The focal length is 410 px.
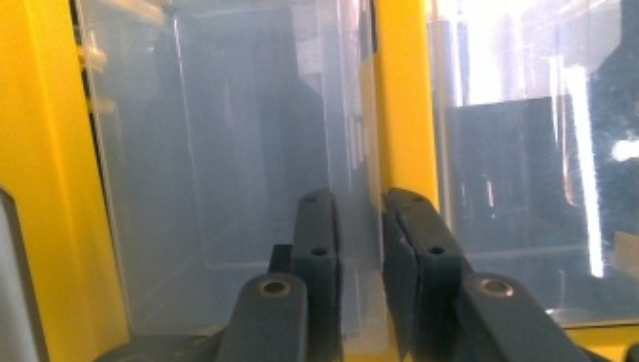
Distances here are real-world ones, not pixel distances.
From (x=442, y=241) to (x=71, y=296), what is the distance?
9.6 centimetres

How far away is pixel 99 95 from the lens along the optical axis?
0.317 feet

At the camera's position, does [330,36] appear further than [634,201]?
No

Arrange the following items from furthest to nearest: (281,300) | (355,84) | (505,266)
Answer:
(505,266) → (355,84) → (281,300)

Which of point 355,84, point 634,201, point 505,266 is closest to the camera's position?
point 355,84

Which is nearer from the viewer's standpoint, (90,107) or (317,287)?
(317,287)

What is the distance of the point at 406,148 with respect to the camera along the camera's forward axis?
0.285ft

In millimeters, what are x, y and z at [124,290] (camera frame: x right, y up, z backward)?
(-48, -27, -99)

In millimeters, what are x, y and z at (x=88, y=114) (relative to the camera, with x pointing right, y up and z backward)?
(-54, 15, -96)

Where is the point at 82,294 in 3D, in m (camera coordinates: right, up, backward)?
(-0.063, -0.030, -0.108)

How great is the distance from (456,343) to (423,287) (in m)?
0.013

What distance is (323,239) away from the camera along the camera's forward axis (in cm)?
7.7

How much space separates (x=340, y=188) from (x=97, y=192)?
0.057 m

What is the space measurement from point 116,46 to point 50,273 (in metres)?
0.062

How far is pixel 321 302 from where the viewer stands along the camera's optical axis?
7.2cm

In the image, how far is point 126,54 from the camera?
0.340 ft

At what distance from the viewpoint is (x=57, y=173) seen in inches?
4.16

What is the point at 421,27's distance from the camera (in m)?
0.099

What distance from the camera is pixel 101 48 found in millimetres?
98

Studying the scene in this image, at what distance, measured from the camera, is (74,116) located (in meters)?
0.096

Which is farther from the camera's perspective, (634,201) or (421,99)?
(634,201)

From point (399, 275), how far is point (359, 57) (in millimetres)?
45
